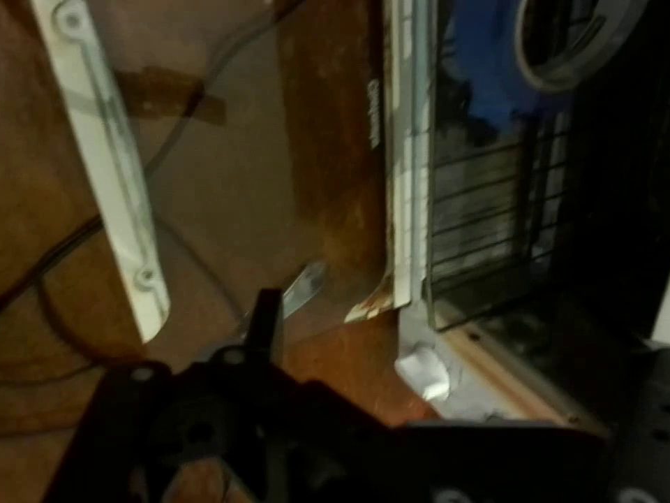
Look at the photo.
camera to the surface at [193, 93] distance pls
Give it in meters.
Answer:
About 0.265m
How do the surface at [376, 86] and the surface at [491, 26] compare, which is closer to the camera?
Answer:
The surface at [491, 26]
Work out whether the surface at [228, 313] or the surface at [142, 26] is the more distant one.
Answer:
The surface at [228, 313]
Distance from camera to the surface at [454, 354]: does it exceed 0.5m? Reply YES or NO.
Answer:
NO
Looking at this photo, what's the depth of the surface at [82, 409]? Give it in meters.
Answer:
About 0.316m
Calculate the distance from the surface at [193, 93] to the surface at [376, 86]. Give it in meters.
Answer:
About 0.099m
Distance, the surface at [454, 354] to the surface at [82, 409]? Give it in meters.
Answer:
About 0.235m
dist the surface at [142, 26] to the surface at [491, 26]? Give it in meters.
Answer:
About 0.161m
